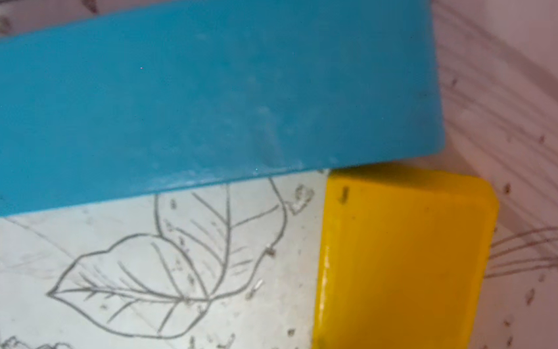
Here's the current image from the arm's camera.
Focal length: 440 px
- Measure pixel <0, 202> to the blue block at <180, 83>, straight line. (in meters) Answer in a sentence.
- The distance from pixel <0, 202> to the blue block at <180, 83> is 0.045 m.
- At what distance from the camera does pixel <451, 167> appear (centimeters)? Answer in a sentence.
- The z-distance from the camera to pixel <451, 167> is 8.6 cm.
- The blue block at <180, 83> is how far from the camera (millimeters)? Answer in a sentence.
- The camera is separated from the blue block at <180, 83> by 82 mm.
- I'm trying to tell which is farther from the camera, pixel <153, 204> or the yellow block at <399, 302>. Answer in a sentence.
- When pixel <153, 204> and the yellow block at <399, 302> are compared by camera distance, the farther is pixel <153, 204>.
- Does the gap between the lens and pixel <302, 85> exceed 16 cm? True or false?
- false
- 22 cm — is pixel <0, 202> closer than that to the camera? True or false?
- true
